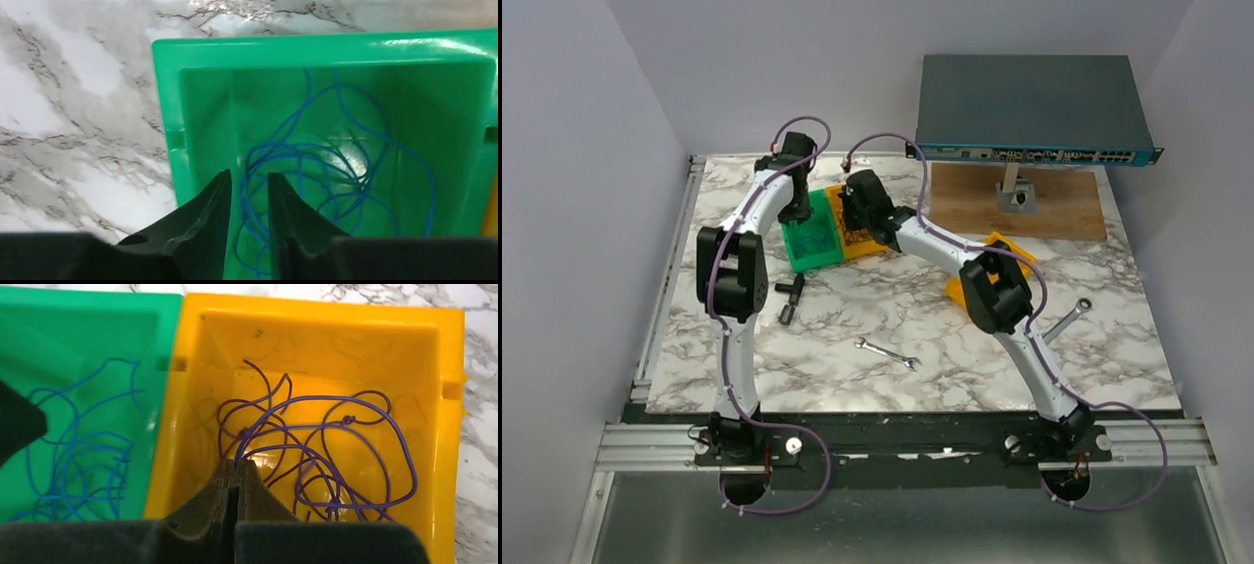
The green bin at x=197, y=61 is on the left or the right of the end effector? left
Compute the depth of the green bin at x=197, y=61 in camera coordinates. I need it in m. 0.107 m
